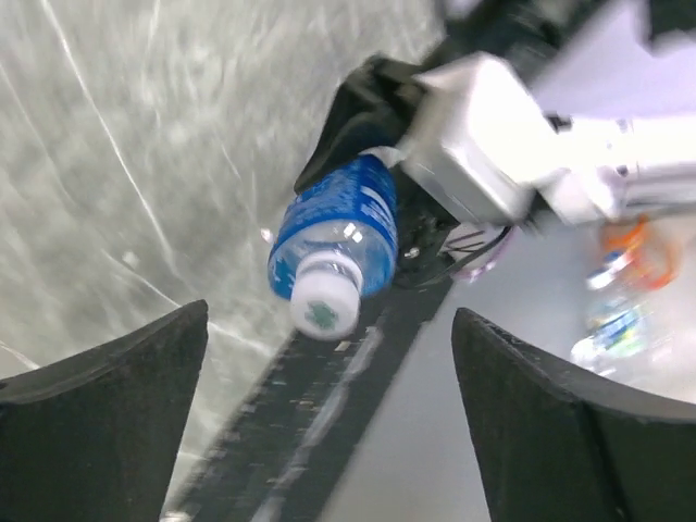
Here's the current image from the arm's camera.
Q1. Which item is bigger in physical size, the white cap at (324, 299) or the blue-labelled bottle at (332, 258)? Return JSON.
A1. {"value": "blue-labelled bottle"}

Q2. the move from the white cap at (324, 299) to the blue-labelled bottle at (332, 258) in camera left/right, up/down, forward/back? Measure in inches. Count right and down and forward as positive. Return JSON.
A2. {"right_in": 0.1, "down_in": -0.7, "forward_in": 0.4}

